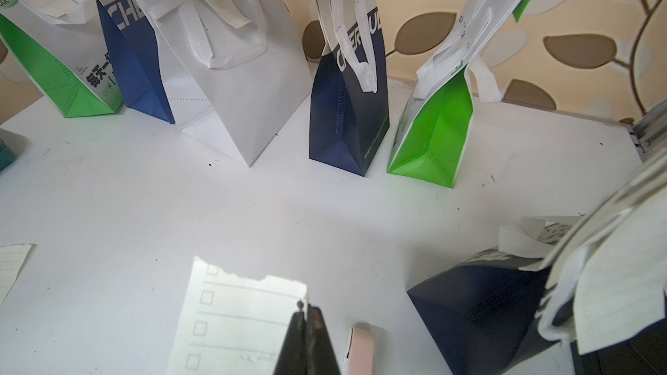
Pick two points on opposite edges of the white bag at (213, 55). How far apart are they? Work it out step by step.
Actual size ≈ 24.1 cm
Edge pixels: (161, 74), (295, 28)
Size in the image = sqrt((295 - 161)^2 + (74 - 28)^2) = 142 px
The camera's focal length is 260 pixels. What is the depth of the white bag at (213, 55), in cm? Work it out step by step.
Distance = focal length * actual size / size in the image = 260 * 24.1 / 142 = 44.1 cm
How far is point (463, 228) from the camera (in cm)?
37.3
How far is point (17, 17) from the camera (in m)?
0.39
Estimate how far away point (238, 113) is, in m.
0.41
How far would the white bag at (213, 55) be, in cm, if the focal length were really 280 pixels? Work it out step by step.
Distance = focal length * actual size / size in the image = 280 * 24.1 / 142 = 47.5 cm
